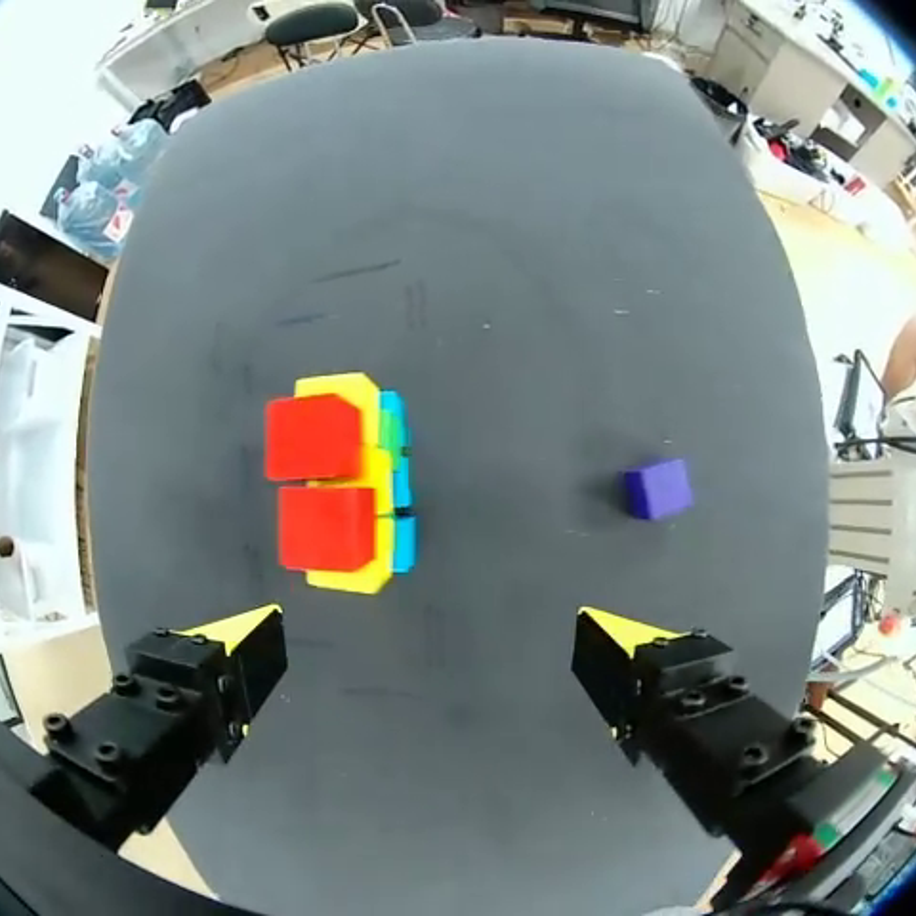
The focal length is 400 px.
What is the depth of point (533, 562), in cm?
23.9
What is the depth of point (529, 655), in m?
0.235
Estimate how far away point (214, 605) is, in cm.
26.8
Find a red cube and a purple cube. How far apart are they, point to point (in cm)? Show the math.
Red cube: pixel (313, 434), depth ~ 13.8 cm
Purple cube: pixel (657, 487), depth ~ 20.2 cm
Gap in the image plane ~ 17.2 cm
Depth gap = 20.2 - 13.8 = 6.4 cm
Distance = sqrt(gap in the image plane**2 + depth gap**2) = sqrt(17.2**2 + 6.4**2) = 18.4 cm
